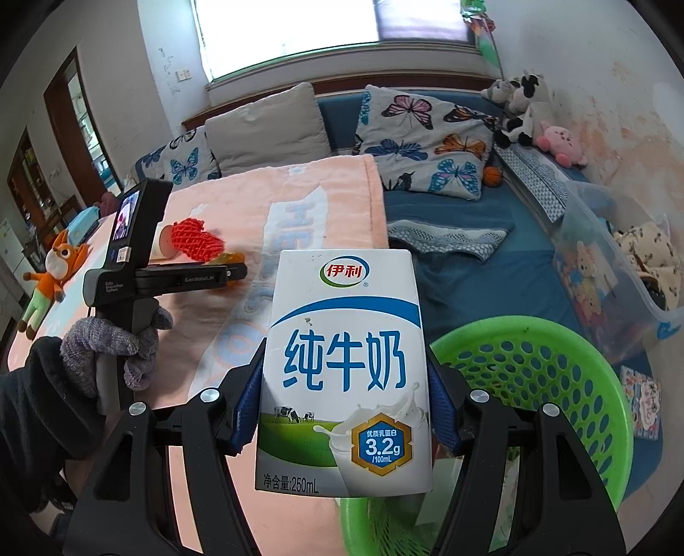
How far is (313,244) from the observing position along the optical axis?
320mm

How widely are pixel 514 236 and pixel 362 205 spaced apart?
2.011ft

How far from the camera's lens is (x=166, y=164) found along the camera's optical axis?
1.130 metres

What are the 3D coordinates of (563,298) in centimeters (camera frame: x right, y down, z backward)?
(57.3, 6.0, -51.0)

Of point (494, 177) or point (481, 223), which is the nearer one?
point (481, 223)

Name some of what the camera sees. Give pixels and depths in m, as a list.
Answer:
- milk carton (346, 372): 0.093 m
- green basket (556, 377): 0.194 m

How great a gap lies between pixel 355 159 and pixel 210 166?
1068mm

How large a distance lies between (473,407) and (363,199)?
344mm

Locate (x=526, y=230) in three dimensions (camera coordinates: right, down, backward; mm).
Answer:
(603, -149, -714)

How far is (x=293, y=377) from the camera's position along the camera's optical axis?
92 millimetres

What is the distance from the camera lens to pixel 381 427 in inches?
3.17

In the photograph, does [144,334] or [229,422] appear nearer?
[229,422]

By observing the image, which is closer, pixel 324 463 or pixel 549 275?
pixel 324 463

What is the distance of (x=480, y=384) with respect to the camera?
10.37 inches

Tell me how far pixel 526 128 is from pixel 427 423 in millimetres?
1134

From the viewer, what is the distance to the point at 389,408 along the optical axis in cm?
8.4

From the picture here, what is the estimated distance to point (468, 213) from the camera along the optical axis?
2.662ft

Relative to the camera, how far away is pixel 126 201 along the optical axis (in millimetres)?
181
